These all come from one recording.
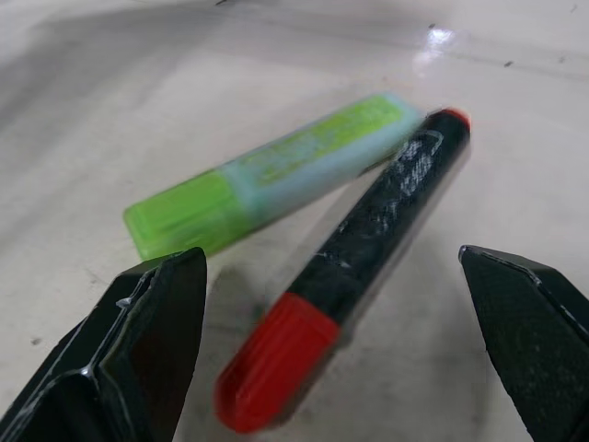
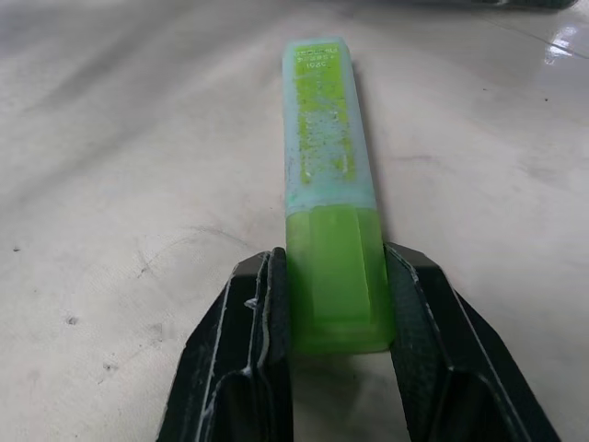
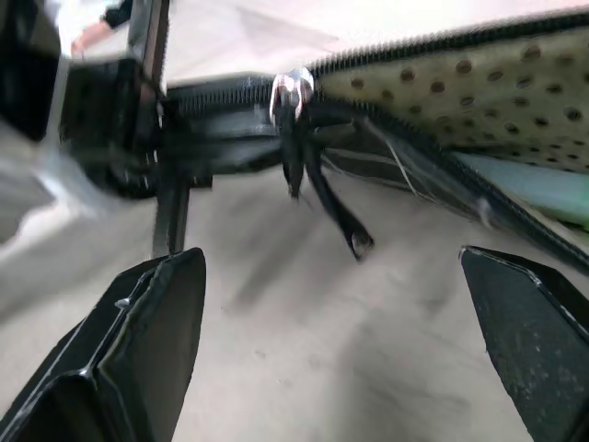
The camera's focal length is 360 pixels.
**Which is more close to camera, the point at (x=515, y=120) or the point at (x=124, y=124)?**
the point at (x=515, y=120)

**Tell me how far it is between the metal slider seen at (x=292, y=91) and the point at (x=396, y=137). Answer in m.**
around 0.030 m

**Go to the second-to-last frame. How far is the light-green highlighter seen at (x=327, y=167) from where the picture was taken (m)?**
around 0.099 m

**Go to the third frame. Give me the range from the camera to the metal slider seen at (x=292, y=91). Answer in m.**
around 0.092 m

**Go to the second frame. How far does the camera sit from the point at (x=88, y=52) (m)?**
around 0.162 m

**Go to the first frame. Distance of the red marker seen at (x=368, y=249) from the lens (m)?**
around 0.097 m

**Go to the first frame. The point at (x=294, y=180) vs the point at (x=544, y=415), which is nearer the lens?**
the point at (x=544, y=415)

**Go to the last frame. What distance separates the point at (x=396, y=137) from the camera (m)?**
around 0.095 m

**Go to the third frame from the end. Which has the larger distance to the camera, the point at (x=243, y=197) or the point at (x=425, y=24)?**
the point at (x=425, y=24)

